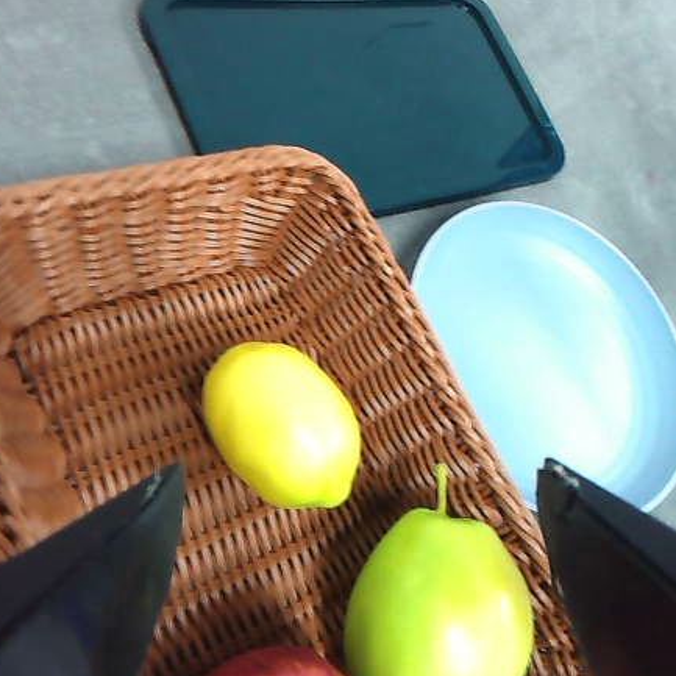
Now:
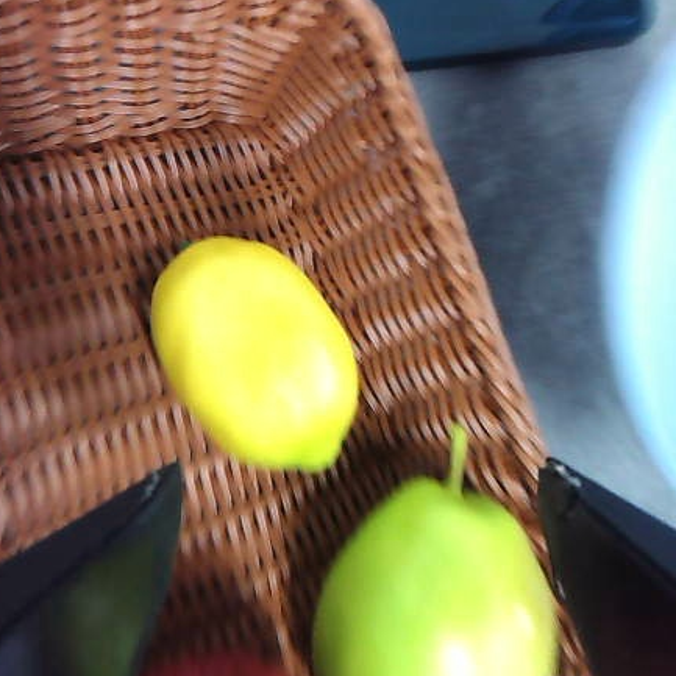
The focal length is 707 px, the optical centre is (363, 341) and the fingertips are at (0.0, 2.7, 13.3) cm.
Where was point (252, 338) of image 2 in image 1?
[280, 407]
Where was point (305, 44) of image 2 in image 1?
[298, 206]
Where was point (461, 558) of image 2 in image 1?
[452, 555]
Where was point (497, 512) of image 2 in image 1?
[478, 524]
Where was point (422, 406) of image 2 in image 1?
[413, 460]
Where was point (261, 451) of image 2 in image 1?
[290, 494]
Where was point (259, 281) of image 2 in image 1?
[282, 366]
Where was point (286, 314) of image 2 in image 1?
[303, 389]
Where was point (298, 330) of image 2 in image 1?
[313, 398]
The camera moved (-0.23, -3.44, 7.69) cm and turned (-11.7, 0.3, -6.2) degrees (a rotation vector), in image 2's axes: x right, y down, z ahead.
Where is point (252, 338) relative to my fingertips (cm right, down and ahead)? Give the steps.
Same point in image 1: (280, 407)
Lens distortion: small
Without the rotation = (280, 407) rotated by (11.7, -0.3, 6.2) degrees = (277, 253)
Parallax in y = 253 - 338 = -85 px
Pixels from centre = 253 - 341 = -88 px
Depth = (focal length * move down - pixels from centre * move ahead) / parallax = (707 * (-3.44) - (-88) * 7.69) / (-85) = (-2432.08 - (-676.72)) / (-85) = -1755.36 / (-85) = 20.7 cm
Right of the camera = (x - centre x) * depth / focal length = (252 - 363) * 20.7 / 707 = -3.2 cm
Down from the camera = (y - centre y) * depth / focal length = (338 - 341) * 20.7 / 707 = -0.1 cm
Offset = (right, down, depth) - fingertips = (-3.2, -0.1, 20.7) - (0.0, 2.7, 13.3) = (-3.2, -2.8, 7.4) cm
Would closing now pinch that exact spot? no
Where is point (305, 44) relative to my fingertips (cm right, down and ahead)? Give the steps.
Same point in image 1: (298, 206)
Lens distortion: small
Without the rotation = (298, 206) rotated by (11.7, -0.3, 6.2) degrees = (314, 41)
Parallax in x = 314 - 305 = 9 px, too small to triangulate
Depth ≈ 25.3 cm
Right of the camera = (x - centre x) * depth / focal length = (305 - 363) * 25.3 / 707 = -2.1 cm
Down from the camera = (y - centre y) * depth / focal length = (44 - 341) * 25.3 / 707 = -10.6 cm
Offset = (right, down, depth) - fingertips = (-2.1, -10.6, 25.3) - (0.0, 2.7, 13.3) = (-2.1, -13.3, 12.0) cm
Would closing now pinch that exact spot? no
